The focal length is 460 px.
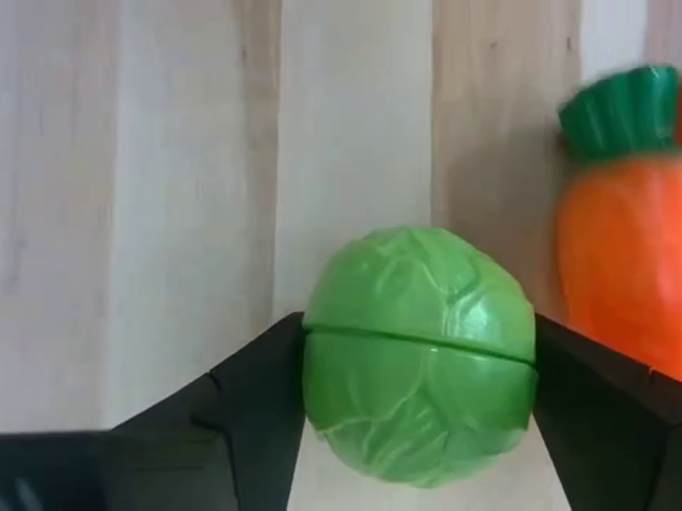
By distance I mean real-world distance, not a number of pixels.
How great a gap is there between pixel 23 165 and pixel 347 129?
3.63 inches

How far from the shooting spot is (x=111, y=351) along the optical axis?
134mm

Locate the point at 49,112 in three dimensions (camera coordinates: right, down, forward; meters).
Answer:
(-0.082, -0.041, 0.139)

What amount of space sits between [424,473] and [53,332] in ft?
0.359

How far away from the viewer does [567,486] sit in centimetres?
8.1

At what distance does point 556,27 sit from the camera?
128 mm

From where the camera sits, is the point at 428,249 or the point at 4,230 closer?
the point at 428,249

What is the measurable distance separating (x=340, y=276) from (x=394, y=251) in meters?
0.012

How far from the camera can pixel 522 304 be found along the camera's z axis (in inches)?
3.57

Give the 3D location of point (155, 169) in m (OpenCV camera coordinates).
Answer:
(-0.052, -0.024, 0.135)

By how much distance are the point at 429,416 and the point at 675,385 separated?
4.0 cm

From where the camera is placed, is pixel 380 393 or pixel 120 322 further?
pixel 120 322

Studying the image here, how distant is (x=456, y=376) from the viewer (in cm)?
8.1

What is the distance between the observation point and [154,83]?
0.137 meters

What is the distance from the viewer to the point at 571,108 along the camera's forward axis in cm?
11.3

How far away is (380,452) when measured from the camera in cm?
8.5
